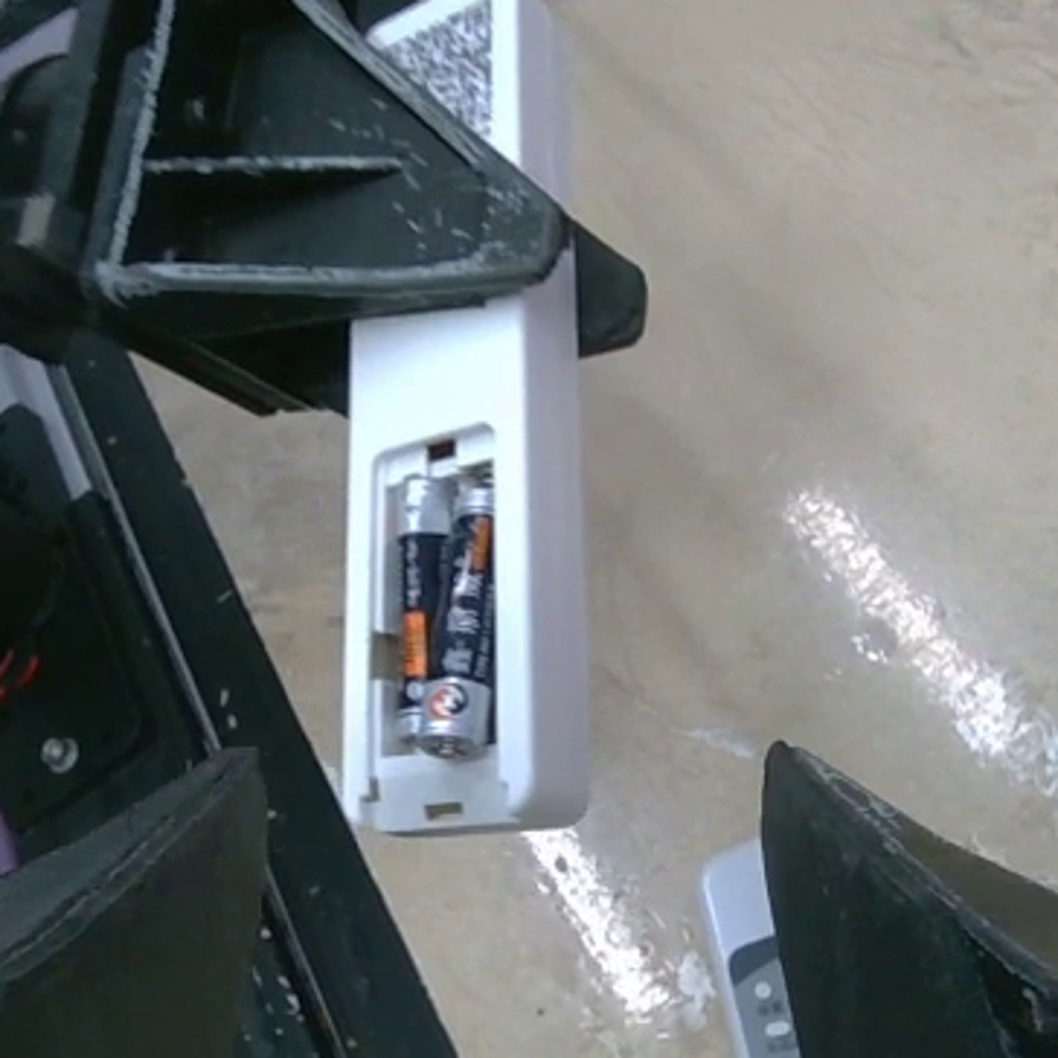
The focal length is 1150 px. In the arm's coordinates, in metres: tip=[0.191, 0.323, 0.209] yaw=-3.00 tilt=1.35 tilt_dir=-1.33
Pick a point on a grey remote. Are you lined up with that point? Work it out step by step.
Grey remote: pixel (739, 914)
Where the gripper would land if it went straight down: (551, 802)
Error right in the image ≈ -0.012 m, after correcting for the viewing angle (in raw pixels, the point is right of the landing spot)
Error up in the image ≈ 0.018 m, after correcting for the viewing angle (in raw pixels, the point is below the landing spot)
Image right, in the arm's axes = (cos(yaw), sin(yaw)) = (cos(-3.00), sin(-3.00)) = (-0.990, -0.141)
Image up, in the arm's axes = (-sin(yaw), cos(yaw)) = (0.141, -0.990)
Move = error right · image right + error up · image up = -0.012 · (-0.990, -0.141) + 0.018 · (0.141, -0.990) = (0.014, -0.016) m
Goal = tip + move = (0.191, 0.323) + (0.014, -0.016) = (0.205, 0.307) m
Length of the move = √(0.014² + (-0.016)²) = 0.021 m
Lined up (within 0.02 m)? 0.021 ≥ 0.02, so no
